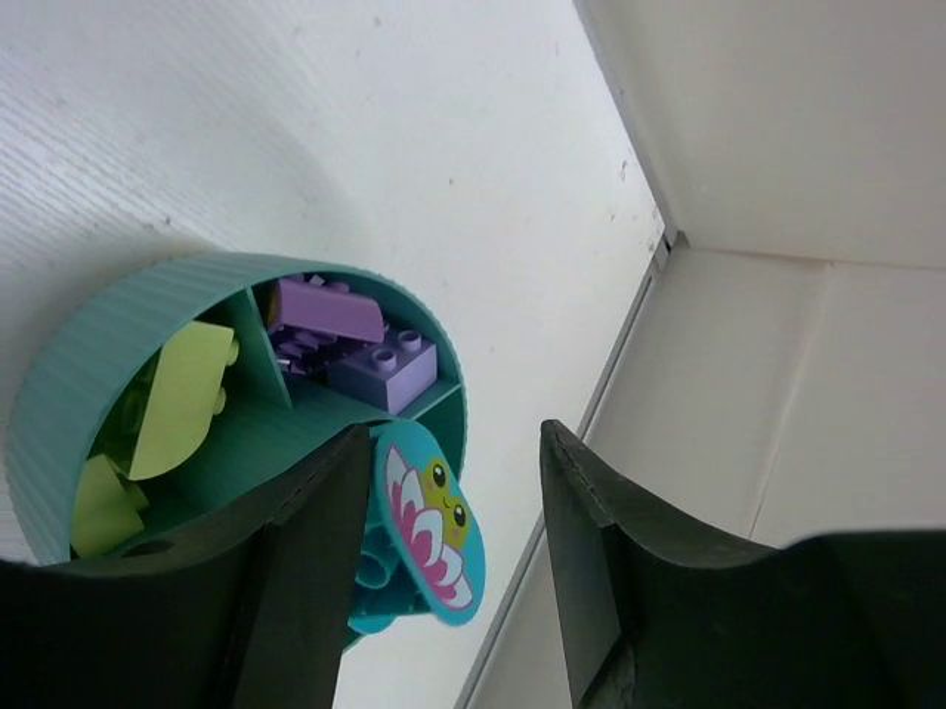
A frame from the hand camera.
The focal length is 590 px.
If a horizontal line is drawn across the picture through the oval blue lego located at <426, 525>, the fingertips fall above it.
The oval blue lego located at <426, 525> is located 1.1 inches from the end effector's fingertips.
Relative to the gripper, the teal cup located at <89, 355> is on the left.
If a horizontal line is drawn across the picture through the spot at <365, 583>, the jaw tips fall above it.
